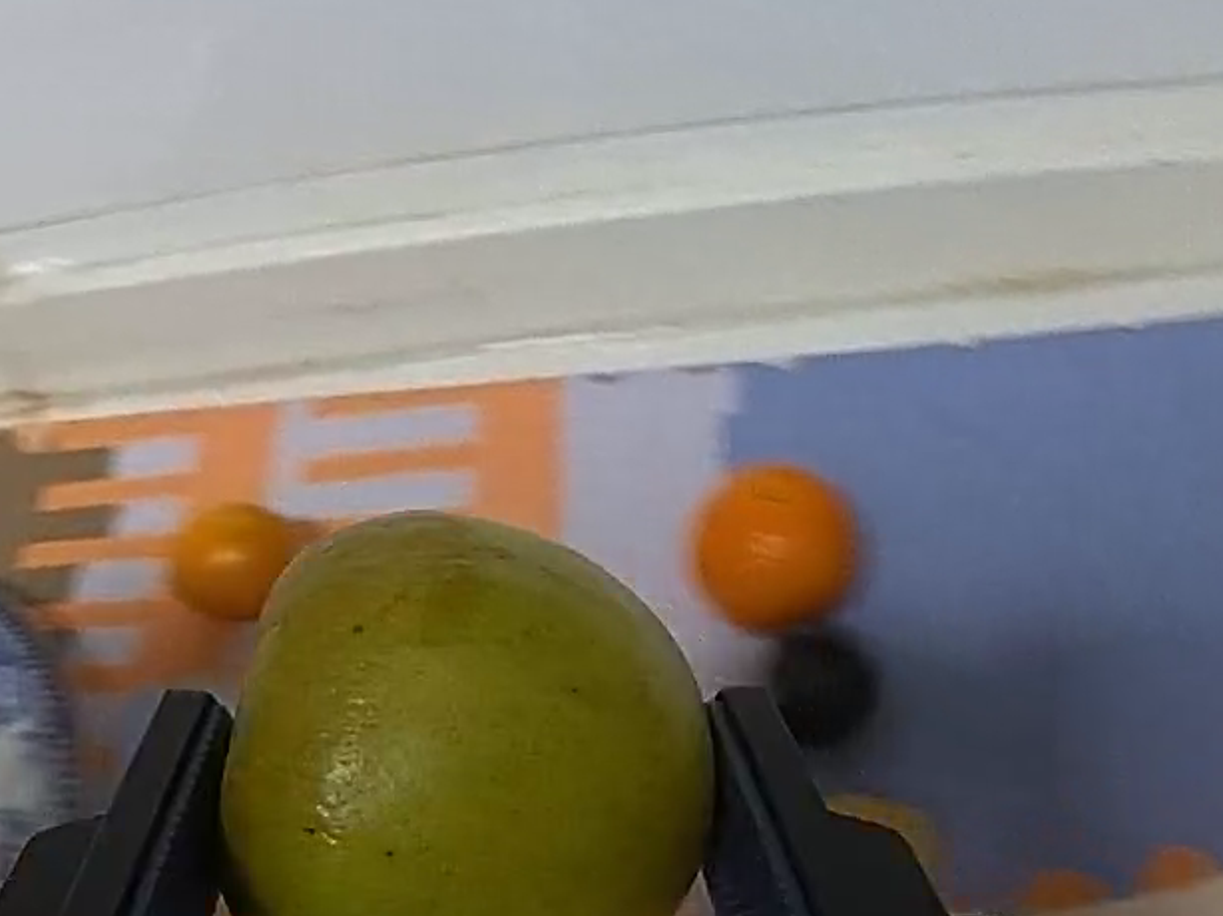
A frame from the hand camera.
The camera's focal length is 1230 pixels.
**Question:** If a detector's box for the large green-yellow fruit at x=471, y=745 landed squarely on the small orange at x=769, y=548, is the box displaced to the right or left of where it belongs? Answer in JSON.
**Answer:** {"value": "right"}

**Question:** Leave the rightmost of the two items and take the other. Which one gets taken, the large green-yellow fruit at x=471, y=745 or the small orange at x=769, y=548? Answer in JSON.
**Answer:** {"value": "the large green-yellow fruit"}

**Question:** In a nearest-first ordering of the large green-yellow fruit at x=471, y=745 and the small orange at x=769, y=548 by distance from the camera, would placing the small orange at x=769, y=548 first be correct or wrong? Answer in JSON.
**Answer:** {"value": "wrong"}

